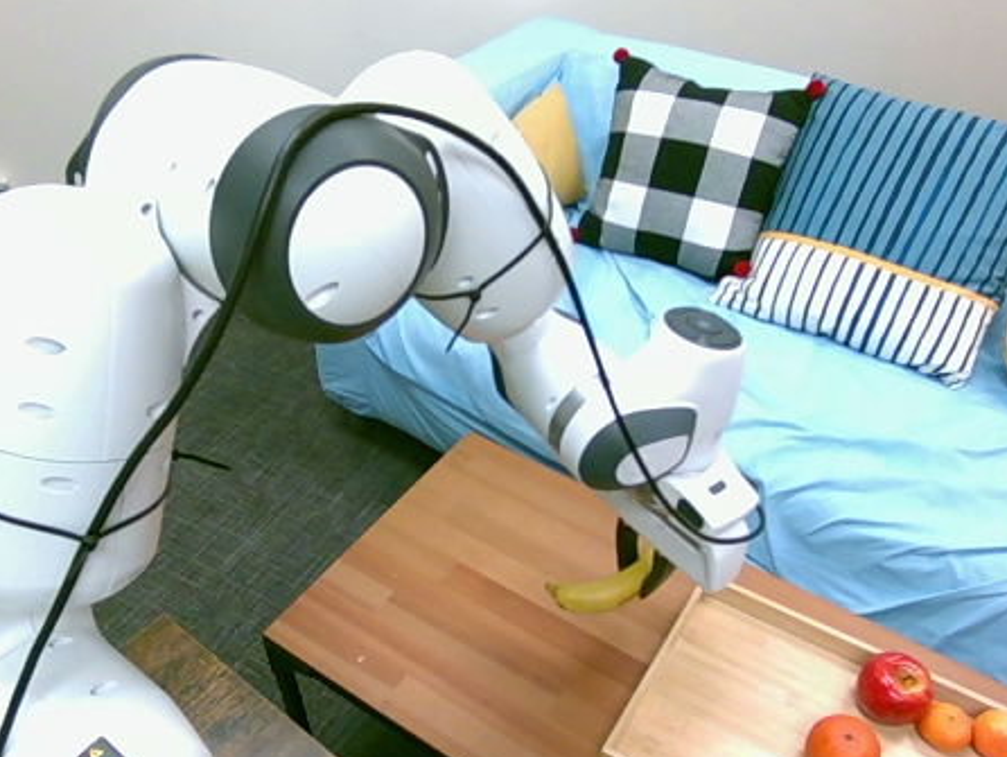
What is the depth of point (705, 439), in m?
0.806
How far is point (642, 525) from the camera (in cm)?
92.8
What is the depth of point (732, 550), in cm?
85.0
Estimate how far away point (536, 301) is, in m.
0.549
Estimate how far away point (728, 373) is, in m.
0.757
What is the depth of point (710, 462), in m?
0.833
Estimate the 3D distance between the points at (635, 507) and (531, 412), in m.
0.196
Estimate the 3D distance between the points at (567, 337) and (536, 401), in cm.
6.4
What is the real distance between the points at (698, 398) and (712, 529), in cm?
13.1
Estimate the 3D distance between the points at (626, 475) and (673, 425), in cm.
5.6
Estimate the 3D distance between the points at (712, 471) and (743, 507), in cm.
4.4
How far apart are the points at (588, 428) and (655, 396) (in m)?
0.061
